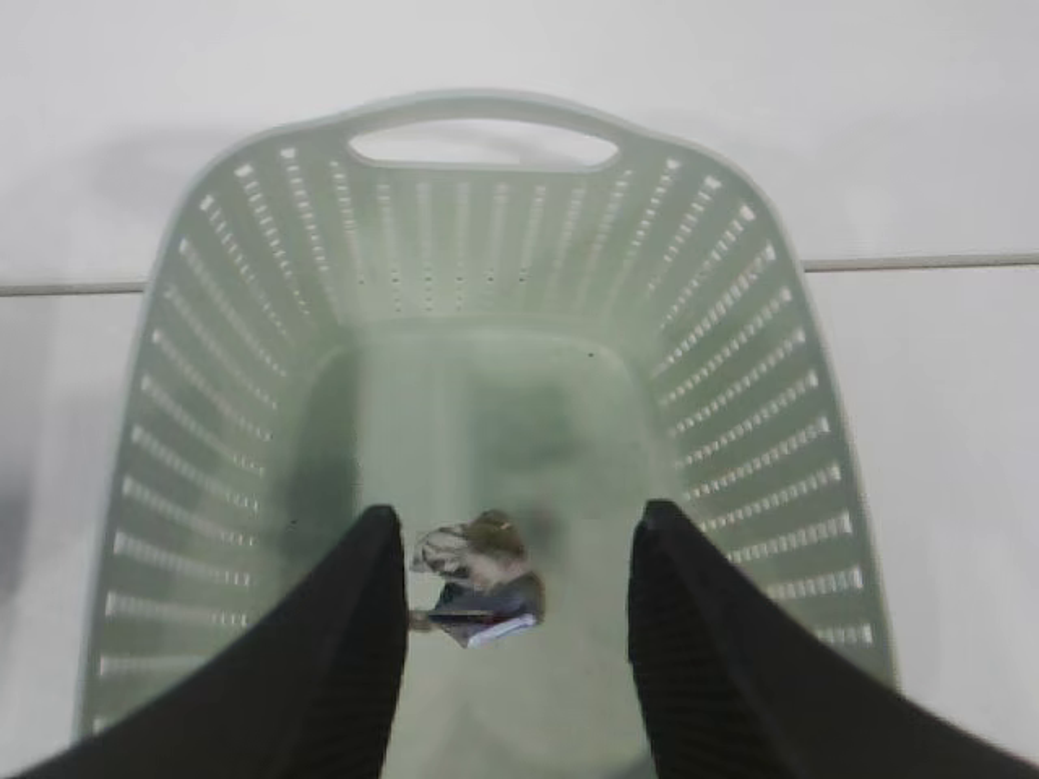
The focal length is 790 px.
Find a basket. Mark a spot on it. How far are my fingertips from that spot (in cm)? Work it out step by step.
Where the fingertips would meet: pixel (514, 525), depth ≈ 12.1 cm
Basket: pixel (489, 244), depth ≈ 23.8 cm
Ahead = object depth − fingertip depth = 23.8 − 12.1 = 11.7 cm
Right of the fingertips ≈ -0.9 cm
Down from the fingertips ≈ -6.0 cm
Total distance = √(ahead² + right² + down²) = √(11.7² + (-0.9)² + (-6.0)²) = 13.2 cm
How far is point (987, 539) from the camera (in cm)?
26.5
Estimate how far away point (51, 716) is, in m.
0.220
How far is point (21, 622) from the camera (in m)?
0.228
